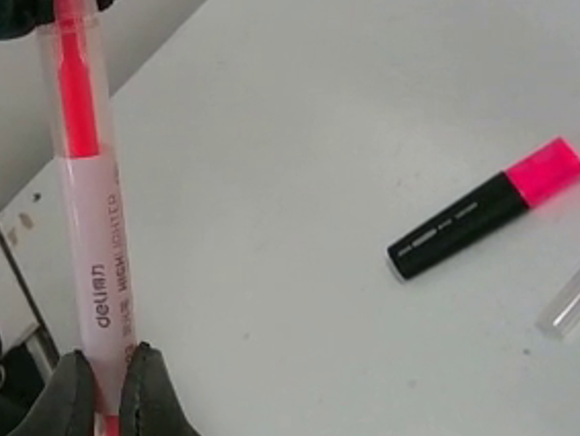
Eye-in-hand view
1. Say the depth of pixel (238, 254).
21.0in
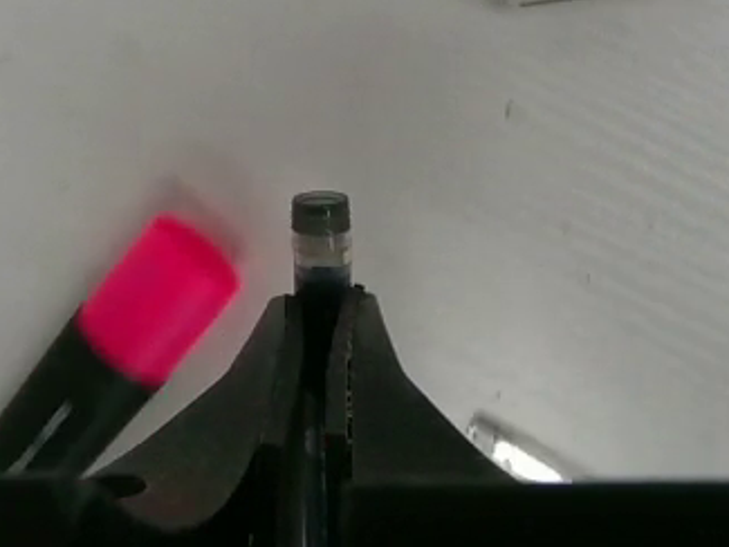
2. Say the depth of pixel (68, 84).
7.9in
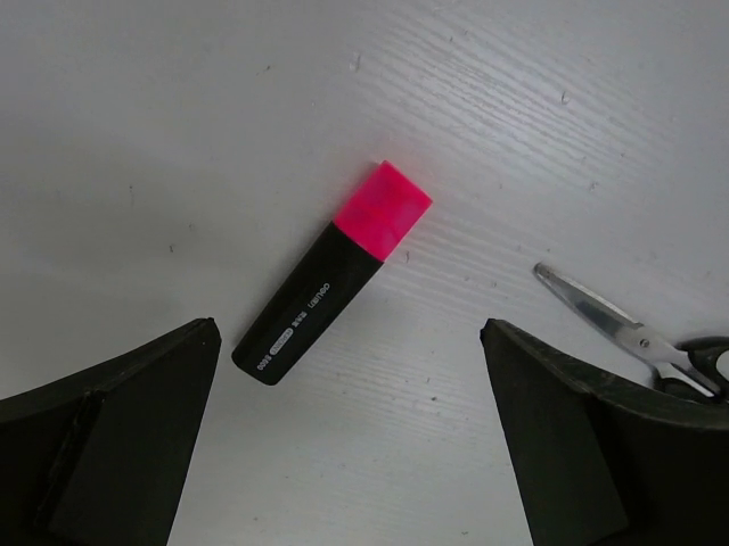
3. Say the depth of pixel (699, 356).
8.9in
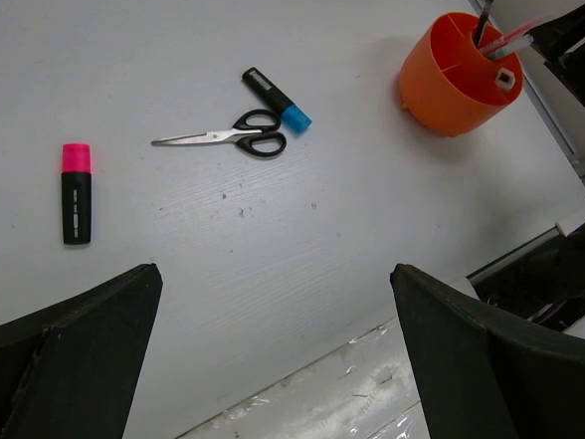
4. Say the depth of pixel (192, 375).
14.6in
